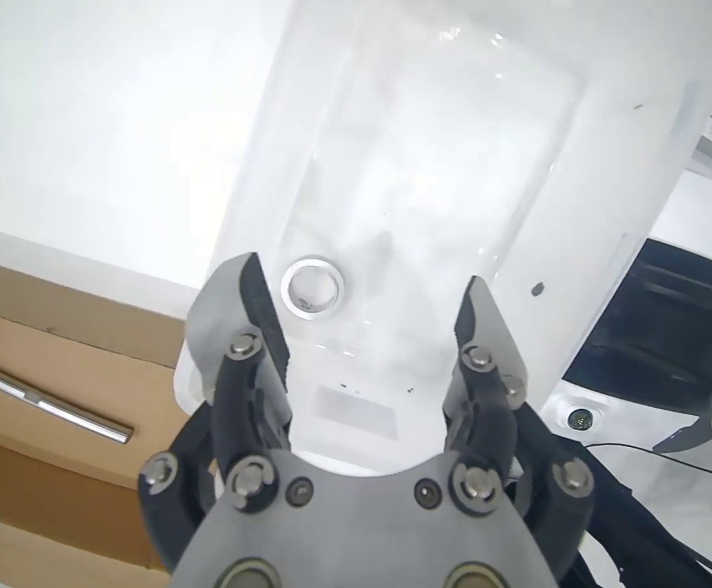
Q: So how far away from us is the steel rod in this picture, in centimeters?
A: 25.8
